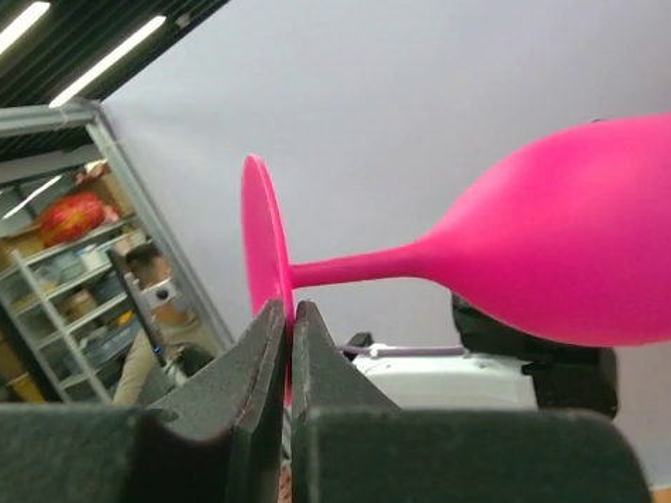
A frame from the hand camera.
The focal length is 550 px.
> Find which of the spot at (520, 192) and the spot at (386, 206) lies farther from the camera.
spot at (386, 206)
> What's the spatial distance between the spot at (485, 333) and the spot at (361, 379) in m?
0.414
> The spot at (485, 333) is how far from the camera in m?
0.483
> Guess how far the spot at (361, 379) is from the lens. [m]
0.091
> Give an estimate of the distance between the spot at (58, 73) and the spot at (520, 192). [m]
4.112
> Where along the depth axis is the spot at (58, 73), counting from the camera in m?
3.583
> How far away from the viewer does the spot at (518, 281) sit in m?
0.137
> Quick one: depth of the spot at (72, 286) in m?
4.166
